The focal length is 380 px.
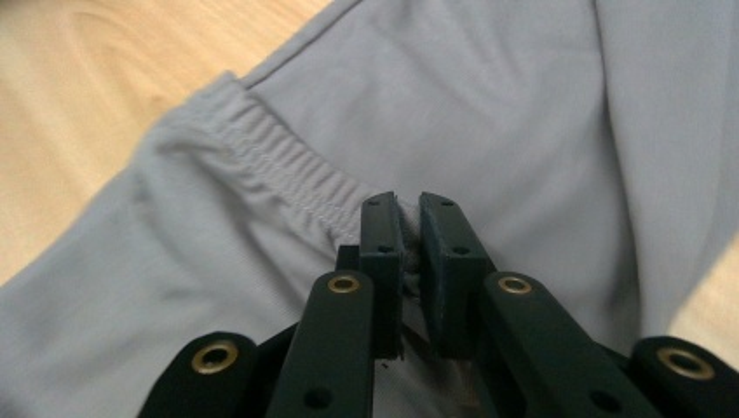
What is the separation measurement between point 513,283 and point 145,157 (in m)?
0.155

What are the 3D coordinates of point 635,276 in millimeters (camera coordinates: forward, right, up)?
(105, 75, -19)

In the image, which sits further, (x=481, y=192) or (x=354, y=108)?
(x=354, y=108)

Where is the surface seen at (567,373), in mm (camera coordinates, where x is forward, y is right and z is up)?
(52, 27, -23)

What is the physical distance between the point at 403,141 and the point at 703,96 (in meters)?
0.112

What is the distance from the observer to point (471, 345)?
3.13 inches

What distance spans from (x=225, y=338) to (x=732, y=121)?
0.572ft

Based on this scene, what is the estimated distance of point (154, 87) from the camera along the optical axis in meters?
0.173

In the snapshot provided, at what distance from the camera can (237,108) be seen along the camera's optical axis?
16.4 cm

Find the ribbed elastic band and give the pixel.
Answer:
(279,171)

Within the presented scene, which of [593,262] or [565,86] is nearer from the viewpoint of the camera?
[593,262]

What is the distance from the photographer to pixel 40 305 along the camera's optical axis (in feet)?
0.428

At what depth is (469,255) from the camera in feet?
0.257

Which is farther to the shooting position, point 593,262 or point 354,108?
point 354,108

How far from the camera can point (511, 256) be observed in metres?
0.119

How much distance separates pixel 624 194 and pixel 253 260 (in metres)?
0.128

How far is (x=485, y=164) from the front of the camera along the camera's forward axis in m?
0.140

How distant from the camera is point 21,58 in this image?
19.0 centimetres
